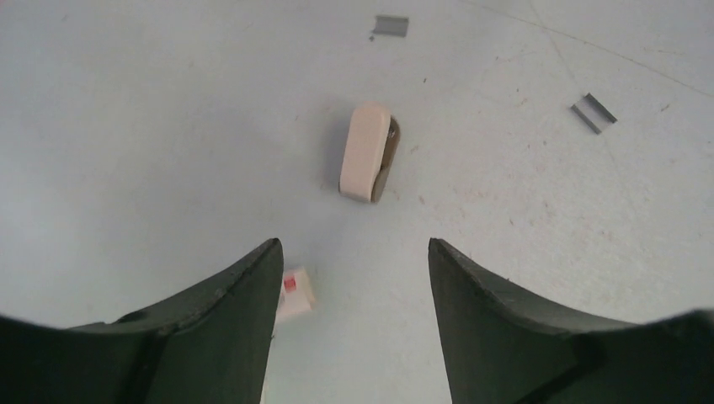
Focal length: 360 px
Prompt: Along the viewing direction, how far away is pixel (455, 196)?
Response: 10 in

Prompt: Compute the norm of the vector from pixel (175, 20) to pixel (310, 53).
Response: 6 in

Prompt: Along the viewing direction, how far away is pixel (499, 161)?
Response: 10 in

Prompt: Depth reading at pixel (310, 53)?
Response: 12 in

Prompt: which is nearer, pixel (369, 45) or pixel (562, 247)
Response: pixel (562, 247)

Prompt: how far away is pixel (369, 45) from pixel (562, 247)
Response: 8 in

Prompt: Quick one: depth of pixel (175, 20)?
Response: 13 in

